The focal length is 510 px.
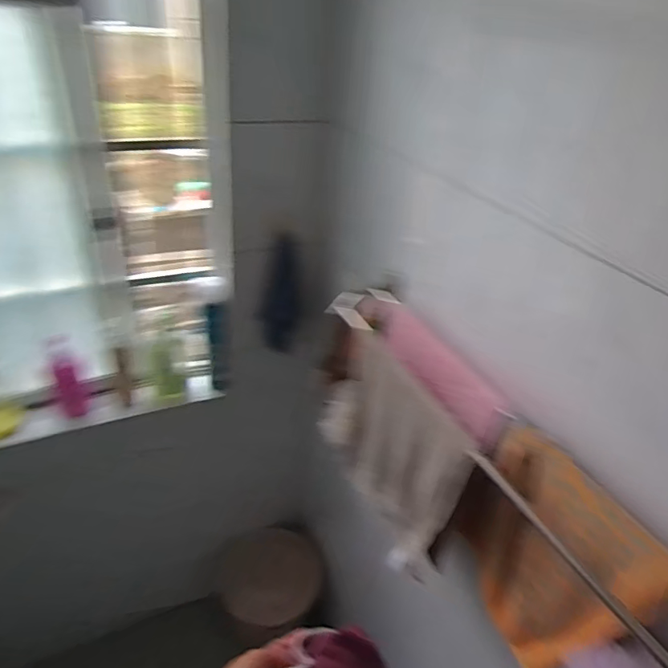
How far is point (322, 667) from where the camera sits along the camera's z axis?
0.522m

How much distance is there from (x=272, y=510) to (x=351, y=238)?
1064 millimetres

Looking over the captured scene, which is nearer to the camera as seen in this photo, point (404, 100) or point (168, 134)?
point (404, 100)

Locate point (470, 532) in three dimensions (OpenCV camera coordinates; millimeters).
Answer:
(236, 342, 874)

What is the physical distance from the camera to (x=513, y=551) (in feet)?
2.670

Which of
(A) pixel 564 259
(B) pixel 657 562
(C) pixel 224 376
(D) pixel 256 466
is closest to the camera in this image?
(B) pixel 657 562

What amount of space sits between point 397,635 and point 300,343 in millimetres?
975

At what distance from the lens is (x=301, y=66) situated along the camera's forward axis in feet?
3.592

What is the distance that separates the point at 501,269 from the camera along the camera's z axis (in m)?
1.310

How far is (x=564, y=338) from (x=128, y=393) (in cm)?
119.8

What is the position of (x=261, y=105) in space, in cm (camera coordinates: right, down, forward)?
(-15.8, -49.8, 110.6)

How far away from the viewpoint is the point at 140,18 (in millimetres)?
1083

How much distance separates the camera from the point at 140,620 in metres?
1.806

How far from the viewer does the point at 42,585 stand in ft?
5.192

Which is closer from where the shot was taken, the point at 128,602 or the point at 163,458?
the point at 163,458

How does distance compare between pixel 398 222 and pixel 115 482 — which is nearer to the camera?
pixel 398 222

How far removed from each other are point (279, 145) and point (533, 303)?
0.752m

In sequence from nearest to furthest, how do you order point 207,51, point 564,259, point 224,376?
1. point 207,51
2. point 564,259
3. point 224,376

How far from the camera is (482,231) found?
1.273m

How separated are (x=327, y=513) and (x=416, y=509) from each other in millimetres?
988

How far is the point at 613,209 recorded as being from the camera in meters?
0.982

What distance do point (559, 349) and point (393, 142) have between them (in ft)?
2.133

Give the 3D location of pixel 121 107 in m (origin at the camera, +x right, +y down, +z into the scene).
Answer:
(-0.478, -0.510, 1.142)
